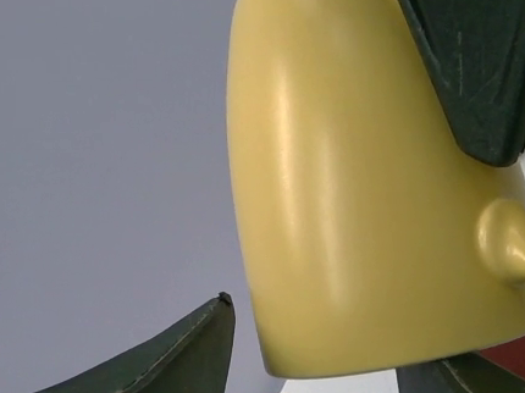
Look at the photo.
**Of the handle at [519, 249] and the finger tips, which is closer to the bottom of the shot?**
The finger tips

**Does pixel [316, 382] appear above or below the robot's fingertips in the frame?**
Below

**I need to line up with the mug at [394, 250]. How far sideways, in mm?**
19 millimetres to the right

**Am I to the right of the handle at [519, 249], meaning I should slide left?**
No

